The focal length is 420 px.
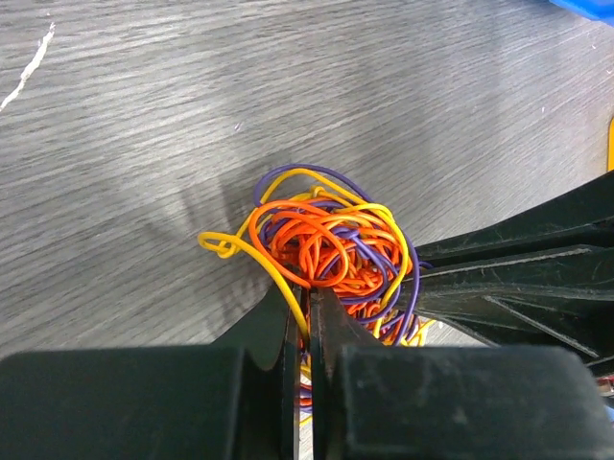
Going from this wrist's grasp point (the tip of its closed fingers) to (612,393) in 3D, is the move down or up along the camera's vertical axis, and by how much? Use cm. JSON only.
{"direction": "down", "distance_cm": 4.5}

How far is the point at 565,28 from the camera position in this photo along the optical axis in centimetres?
29.4

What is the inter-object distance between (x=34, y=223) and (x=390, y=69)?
154mm

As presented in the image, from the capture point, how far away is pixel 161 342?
0.144 m

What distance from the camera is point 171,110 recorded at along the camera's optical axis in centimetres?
13.1

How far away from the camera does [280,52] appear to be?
0.496 ft

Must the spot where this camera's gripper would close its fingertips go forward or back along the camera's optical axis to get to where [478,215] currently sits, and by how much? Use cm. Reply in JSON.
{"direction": "forward", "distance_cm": 11.4}

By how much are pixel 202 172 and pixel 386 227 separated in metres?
0.065

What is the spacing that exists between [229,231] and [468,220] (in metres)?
0.167

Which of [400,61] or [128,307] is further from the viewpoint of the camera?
[400,61]

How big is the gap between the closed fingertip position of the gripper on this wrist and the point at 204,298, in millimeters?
37

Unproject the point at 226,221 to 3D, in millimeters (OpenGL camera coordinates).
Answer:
(-29, 3, -151)

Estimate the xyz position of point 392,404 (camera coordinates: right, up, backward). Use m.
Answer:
(0.007, -0.013, -0.031)

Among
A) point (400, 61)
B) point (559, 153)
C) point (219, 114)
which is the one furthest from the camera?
point (559, 153)

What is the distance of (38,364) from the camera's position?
0.109ft

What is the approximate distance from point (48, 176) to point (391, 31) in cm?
14.9

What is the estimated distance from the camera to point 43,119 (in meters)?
0.110

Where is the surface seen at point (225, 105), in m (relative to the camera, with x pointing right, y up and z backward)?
(-0.028, 0.042, -0.142)

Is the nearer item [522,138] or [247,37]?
[247,37]

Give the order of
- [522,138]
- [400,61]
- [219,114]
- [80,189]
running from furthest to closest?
[522,138]
[400,61]
[219,114]
[80,189]

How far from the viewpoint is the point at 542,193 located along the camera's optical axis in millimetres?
321

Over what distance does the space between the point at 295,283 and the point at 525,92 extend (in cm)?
23.5

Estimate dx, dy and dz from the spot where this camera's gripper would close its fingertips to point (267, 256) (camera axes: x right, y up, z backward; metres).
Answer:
(-0.012, 0.010, 0.017)

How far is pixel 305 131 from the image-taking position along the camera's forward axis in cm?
16.5

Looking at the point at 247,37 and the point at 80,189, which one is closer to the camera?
the point at 80,189

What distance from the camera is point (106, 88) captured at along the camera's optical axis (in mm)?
118
